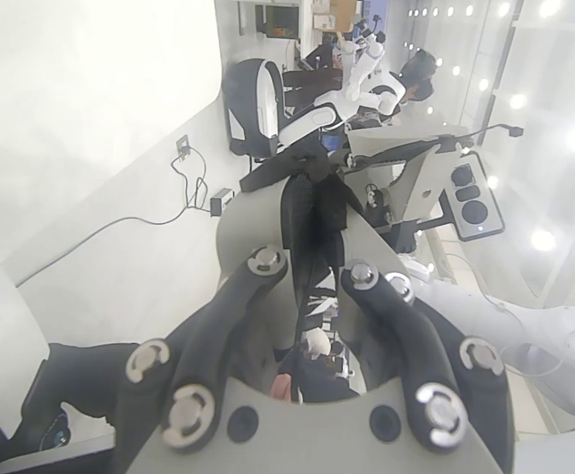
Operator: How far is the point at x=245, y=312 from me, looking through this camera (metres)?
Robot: roughly 0.09 m
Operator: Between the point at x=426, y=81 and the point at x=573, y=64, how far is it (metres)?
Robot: roughly 3.22 m
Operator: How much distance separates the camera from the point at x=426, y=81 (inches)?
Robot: roughly 87 in
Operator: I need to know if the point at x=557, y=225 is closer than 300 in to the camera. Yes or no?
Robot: yes
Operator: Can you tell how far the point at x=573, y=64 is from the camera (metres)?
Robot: roughly 3.62 m
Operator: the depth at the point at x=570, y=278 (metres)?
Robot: roughly 3.97 m
